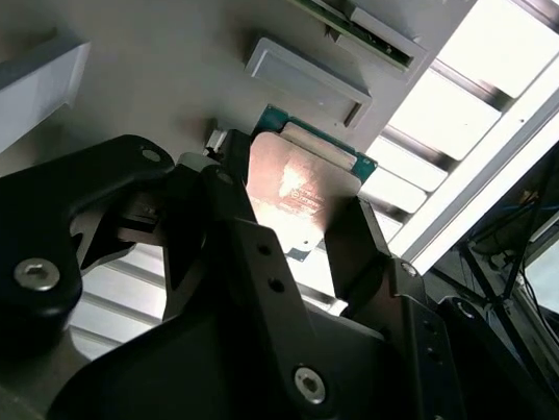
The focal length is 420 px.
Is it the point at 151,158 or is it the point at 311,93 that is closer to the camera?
the point at 151,158

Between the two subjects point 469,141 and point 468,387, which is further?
point 469,141

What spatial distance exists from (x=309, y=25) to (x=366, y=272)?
11.3cm

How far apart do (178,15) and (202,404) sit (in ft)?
0.547

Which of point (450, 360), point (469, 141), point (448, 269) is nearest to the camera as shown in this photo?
point (450, 360)

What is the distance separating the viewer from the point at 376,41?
165 millimetres

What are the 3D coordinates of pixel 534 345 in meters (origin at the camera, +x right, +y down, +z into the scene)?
(0.636, 0.338, 1.041)

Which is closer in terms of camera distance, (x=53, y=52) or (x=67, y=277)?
(x=67, y=277)

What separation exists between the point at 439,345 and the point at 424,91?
149 millimetres

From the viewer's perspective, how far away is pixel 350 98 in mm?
188

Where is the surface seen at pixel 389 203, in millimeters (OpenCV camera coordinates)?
(64, -4, 244)

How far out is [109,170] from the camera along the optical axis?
0.307 feet

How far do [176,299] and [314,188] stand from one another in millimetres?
70

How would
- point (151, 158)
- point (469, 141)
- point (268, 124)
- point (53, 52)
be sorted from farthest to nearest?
1. point (469, 141)
2. point (53, 52)
3. point (268, 124)
4. point (151, 158)

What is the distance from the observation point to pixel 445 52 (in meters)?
0.194

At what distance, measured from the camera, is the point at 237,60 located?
189mm

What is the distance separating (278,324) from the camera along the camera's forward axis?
0.070m

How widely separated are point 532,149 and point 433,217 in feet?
0.204

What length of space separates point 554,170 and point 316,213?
1.251m

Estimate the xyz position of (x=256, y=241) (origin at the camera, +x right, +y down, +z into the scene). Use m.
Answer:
(-0.005, 0.007, 0.087)

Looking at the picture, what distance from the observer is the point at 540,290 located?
4.140 feet

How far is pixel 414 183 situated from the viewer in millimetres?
235

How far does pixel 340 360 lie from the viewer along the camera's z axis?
0.079m
